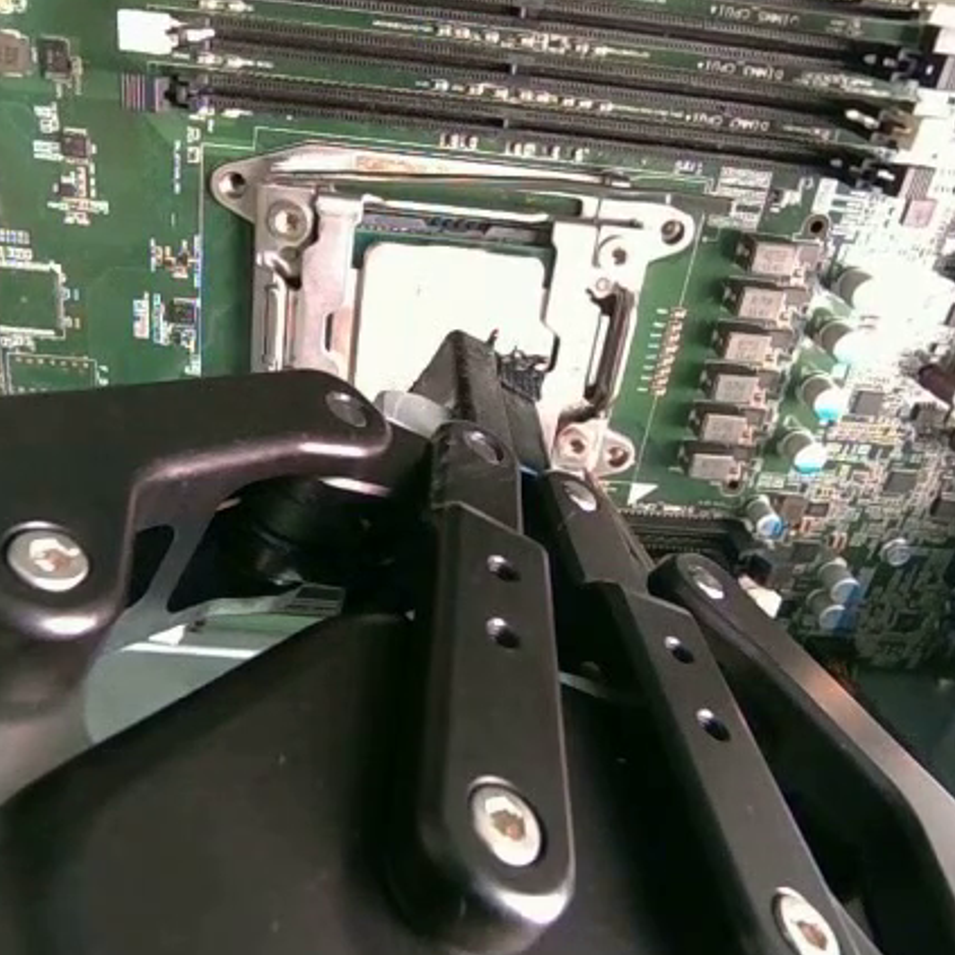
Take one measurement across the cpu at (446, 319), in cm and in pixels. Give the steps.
Physical span ~ 4.0 cm
Edges: (357, 319), (540, 319)
Apparent span = 540 - 357 = 183 px
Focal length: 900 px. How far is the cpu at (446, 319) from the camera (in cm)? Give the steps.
Depth = focal length * physical span / apparent span = 900 * 4.0 / 183 = 19.7 cm
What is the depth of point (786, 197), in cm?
19.1
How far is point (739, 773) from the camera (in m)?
0.077
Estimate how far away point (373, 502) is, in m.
0.113
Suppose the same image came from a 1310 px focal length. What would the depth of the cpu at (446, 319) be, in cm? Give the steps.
Depth = focal length * physical span / apparent span = 1310 * 4.0 / 183 = 28.6 cm
